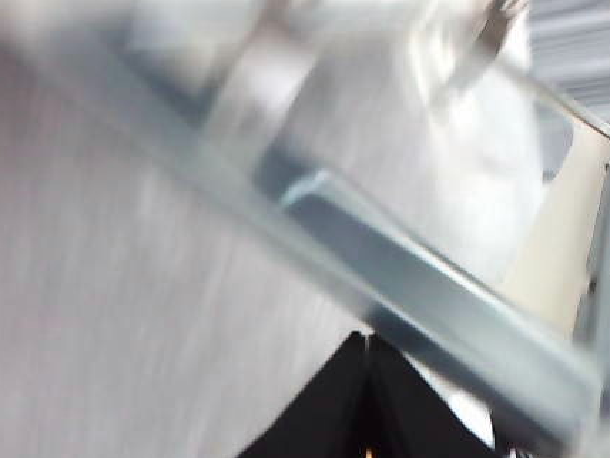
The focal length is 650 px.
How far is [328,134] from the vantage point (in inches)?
14.68

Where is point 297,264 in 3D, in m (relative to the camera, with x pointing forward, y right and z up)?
(0.124, -0.001, -0.007)

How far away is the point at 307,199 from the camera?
0.129 metres

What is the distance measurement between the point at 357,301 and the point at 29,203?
0.129m

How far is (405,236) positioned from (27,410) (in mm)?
135

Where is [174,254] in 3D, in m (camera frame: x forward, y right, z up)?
(0.260, -0.050, -0.010)

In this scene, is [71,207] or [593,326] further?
[71,207]

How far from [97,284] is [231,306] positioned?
73mm

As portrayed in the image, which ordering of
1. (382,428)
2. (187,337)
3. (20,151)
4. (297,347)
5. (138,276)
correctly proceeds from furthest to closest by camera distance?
(297,347) → (187,337) → (138,276) → (20,151) → (382,428)

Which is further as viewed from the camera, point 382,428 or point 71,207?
point 71,207

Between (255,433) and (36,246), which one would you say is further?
(255,433)

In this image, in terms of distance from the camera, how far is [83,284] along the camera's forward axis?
0.222 meters

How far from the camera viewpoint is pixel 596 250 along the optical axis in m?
0.176

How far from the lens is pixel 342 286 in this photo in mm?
121

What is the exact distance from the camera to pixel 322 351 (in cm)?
35.3

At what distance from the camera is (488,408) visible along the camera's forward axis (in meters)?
0.119

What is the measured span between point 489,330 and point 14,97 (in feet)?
0.521

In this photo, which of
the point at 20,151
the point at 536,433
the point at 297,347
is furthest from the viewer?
the point at 297,347

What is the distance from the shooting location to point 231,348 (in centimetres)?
28.6

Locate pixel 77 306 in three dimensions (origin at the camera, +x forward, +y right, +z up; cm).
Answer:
(22.0, -7.3, -2.5)

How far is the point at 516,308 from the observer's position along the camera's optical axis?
129 millimetres

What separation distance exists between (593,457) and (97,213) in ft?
0.568

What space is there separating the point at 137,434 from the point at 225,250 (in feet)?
0.269
